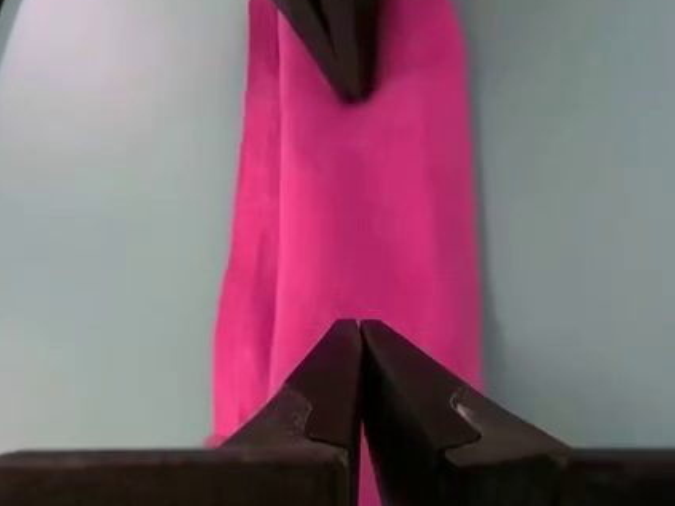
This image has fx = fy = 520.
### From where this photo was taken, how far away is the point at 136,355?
about 22.6cm

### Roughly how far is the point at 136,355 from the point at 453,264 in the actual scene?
about 14.6cm

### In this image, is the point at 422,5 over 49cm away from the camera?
no

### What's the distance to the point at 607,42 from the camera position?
about 16.4cm

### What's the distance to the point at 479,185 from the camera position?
about 17.6cm

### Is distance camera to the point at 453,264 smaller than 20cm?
yes

